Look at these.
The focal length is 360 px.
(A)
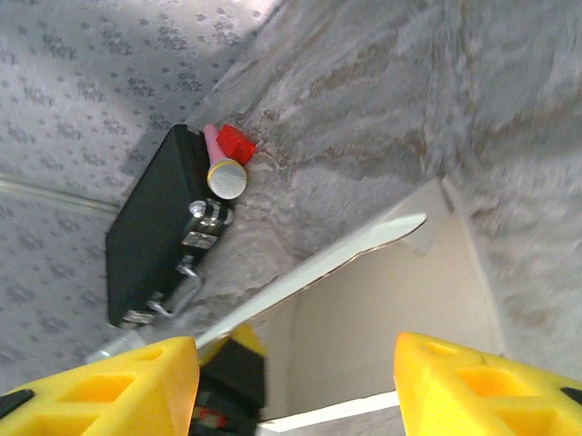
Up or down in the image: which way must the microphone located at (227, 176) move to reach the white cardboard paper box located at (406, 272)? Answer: down
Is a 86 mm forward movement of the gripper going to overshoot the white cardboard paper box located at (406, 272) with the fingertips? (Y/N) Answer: N
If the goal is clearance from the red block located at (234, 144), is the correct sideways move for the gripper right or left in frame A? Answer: right
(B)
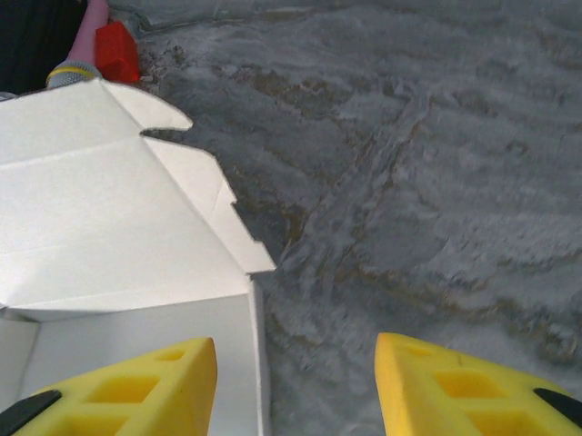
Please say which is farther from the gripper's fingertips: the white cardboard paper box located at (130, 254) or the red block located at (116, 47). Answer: the red block
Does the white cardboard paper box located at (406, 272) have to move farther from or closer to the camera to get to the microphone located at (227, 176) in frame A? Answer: farther
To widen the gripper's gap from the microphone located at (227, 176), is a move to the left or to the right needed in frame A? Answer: right
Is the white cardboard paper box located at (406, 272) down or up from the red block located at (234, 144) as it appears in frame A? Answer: down
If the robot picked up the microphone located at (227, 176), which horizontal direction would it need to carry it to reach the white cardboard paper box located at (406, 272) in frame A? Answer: right
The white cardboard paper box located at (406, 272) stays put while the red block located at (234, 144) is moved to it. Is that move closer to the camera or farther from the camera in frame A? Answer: closer
